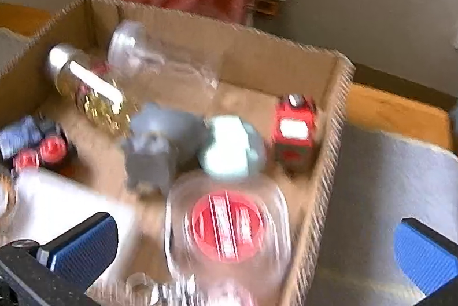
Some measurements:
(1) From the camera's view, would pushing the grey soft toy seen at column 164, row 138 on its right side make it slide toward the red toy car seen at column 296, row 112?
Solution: No
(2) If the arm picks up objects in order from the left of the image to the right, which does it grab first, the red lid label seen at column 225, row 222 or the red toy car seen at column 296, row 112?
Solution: The red lid label
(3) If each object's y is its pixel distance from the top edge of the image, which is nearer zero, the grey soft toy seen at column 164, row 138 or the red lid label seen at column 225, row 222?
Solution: The grey soft toy
